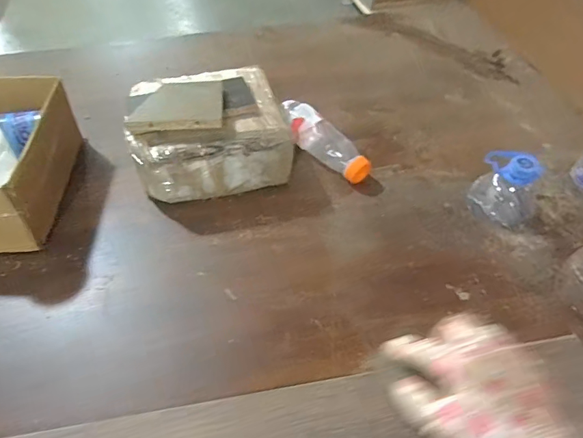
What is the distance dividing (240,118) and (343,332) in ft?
1.056

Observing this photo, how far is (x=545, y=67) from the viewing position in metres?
2.042

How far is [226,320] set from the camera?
20.05 inches

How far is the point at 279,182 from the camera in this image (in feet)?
2.127

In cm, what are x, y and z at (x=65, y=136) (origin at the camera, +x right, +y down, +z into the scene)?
(-34.8, -12.7, 61.4)

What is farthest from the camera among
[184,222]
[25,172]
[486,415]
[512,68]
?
[512,68]

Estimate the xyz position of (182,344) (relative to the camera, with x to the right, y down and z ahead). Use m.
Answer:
(-0.131, 0.150, 0.488)

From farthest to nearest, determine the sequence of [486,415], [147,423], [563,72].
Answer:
[563,72]
[147,423]
[486,415]

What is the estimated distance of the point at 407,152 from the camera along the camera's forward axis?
71.6cm

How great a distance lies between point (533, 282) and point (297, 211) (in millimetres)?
315

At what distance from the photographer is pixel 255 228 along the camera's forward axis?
60.4 cm

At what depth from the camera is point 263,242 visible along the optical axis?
1.934 feet

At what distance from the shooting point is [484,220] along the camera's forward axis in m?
0.641

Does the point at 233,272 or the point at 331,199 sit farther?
the point at 331,199

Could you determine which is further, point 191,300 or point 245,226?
point 245,226

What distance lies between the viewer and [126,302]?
51.4cm

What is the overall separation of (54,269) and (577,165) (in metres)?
0.793

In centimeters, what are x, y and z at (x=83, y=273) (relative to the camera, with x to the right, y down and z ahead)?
(-28.0, 7.3, 53.4)

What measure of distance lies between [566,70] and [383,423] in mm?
2086

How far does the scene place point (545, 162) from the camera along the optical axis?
732 millimetres

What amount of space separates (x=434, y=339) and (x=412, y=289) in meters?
0.200

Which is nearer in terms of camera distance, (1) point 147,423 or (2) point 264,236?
(1) point 147,423

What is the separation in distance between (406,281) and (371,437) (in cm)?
23.9
